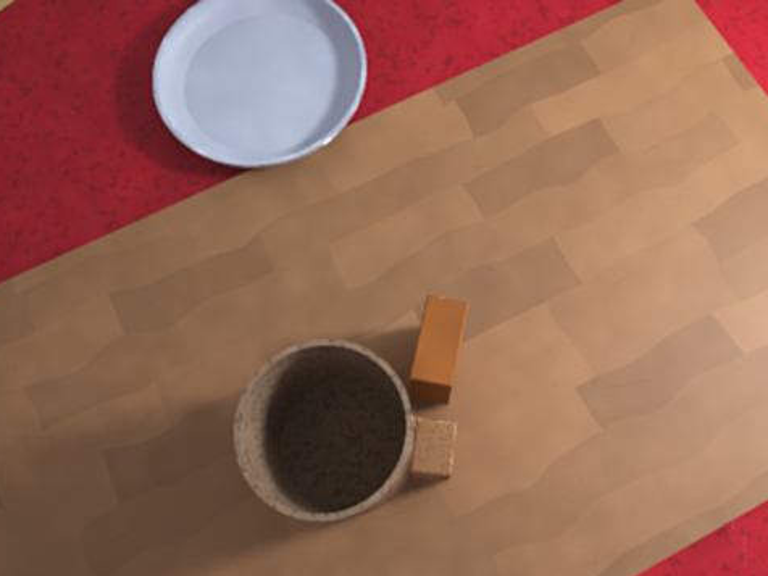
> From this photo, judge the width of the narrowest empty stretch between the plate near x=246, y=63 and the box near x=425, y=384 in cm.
13.2 centimeters
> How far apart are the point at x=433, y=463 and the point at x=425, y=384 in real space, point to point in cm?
4.2 centimeters
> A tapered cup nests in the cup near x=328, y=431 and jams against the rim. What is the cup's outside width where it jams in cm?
7.6 centimeters
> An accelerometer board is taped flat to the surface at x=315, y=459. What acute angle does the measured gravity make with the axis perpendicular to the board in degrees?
0°
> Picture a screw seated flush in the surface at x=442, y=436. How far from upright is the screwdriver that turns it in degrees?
0°
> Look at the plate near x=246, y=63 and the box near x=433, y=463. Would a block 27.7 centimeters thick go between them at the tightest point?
nope
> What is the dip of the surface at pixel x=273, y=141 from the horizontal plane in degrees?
0°
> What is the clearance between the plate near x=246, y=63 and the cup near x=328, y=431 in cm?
13.8 centimeters
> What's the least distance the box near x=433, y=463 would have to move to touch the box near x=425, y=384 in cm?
1.7 centimeters
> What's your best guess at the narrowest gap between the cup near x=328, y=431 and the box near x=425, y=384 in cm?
0.6 centimeters
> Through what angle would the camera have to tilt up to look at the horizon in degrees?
72°
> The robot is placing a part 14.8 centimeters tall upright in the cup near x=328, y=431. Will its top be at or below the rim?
nope
